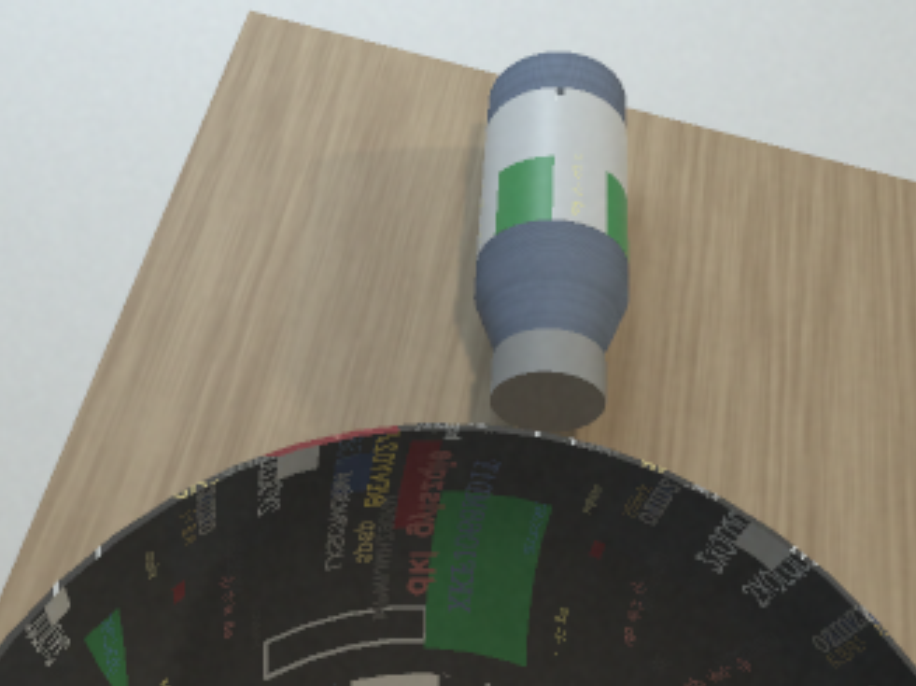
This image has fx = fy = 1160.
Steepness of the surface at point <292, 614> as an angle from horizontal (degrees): 60
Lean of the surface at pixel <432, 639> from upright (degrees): 40
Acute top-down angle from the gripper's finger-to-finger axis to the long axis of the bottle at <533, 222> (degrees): 83
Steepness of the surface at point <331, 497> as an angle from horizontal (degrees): 84
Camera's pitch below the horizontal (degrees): 55
